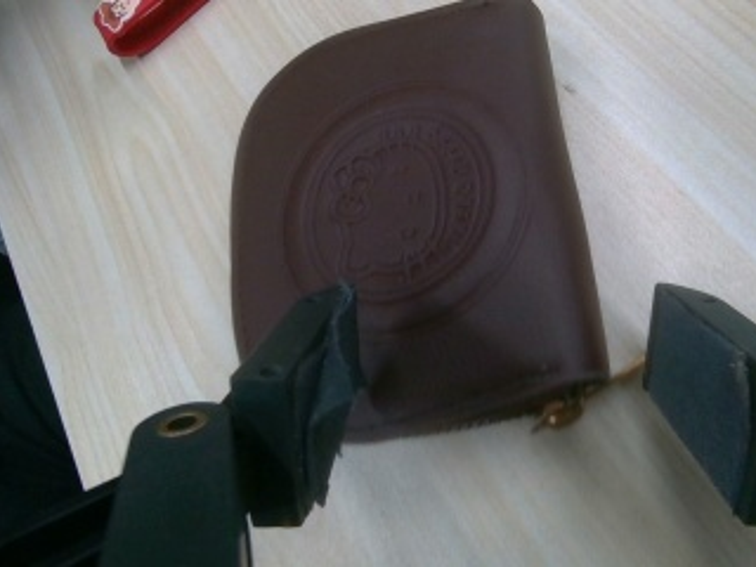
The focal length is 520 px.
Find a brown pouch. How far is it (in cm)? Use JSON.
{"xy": [405, 190], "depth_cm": 11.8}
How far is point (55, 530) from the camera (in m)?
0.059
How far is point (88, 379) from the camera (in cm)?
16.9
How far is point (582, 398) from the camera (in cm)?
12.1
